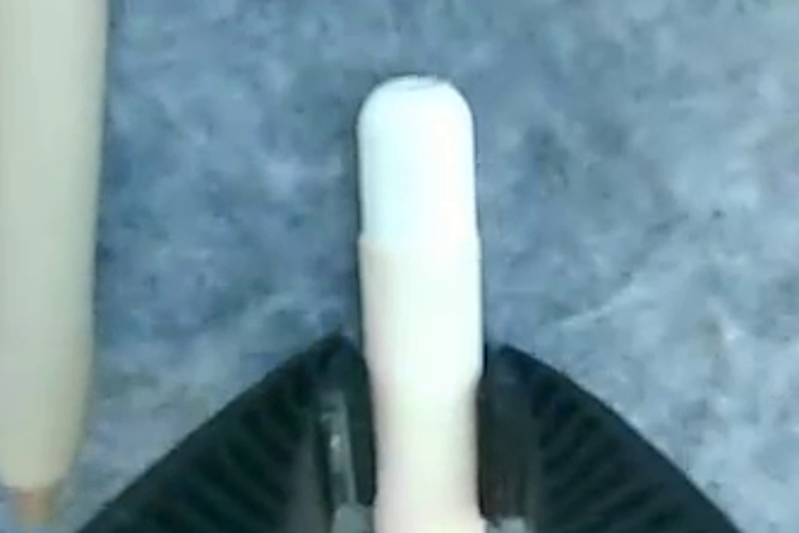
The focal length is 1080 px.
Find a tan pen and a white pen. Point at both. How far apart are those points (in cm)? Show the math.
Tan pen: at (39, 46), depth ≈ 10.3 cm
White pen: at (413, 222), depth ≈ 11.1 cm
Difference across the image ≈ 3.9 cm
Depth difference = 11.1 - 10.3 = 0.8 cm
Total distance = √(difference across the image² + depth difference²) = √(3.9² + 0.8²) = 4.0 cm
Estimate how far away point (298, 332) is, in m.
0.122
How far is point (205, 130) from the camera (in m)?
0.116
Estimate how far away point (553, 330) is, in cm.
12.2
